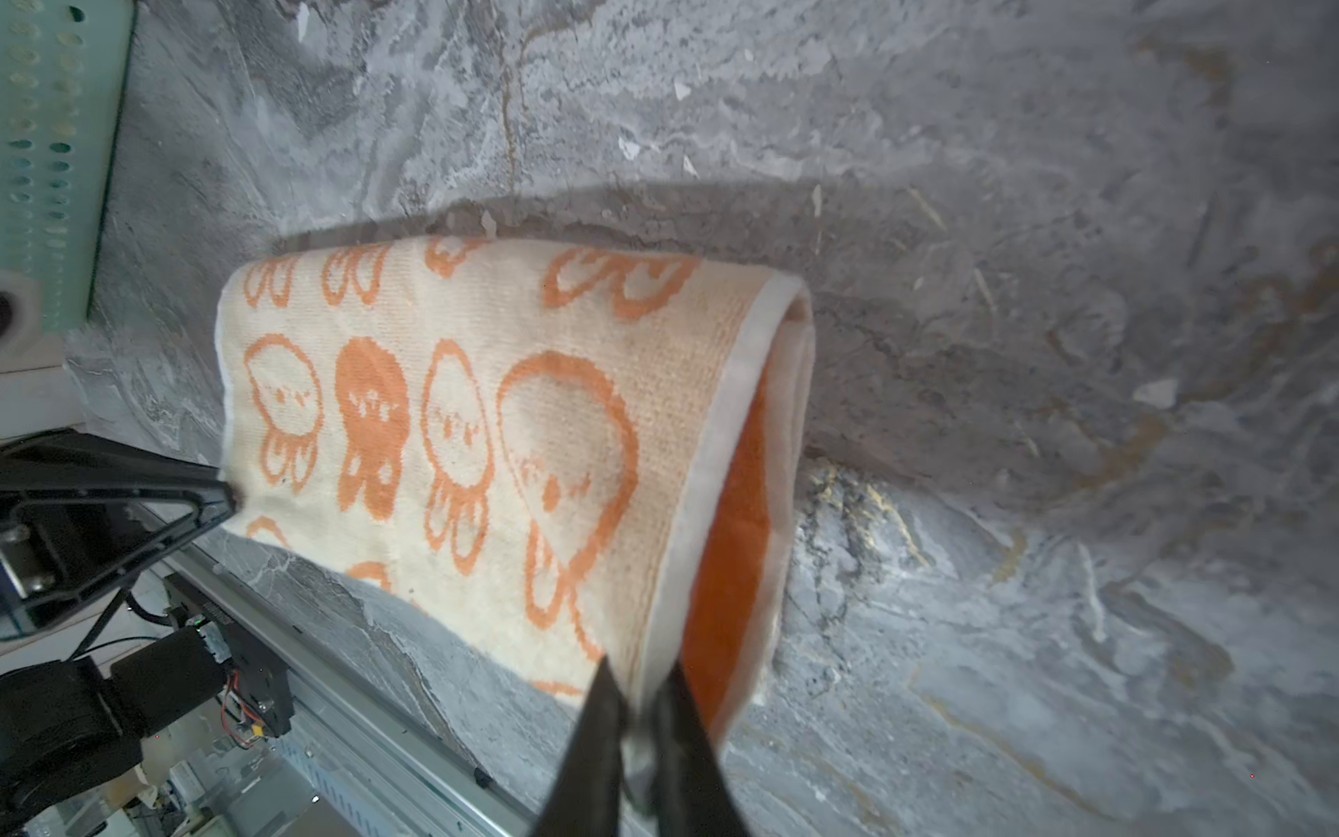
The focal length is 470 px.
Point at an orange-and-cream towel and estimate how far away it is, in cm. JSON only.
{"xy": [513, 434], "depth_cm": 12.1}
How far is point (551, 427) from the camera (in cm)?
11.0
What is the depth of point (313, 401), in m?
0.195
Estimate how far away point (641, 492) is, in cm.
9.2
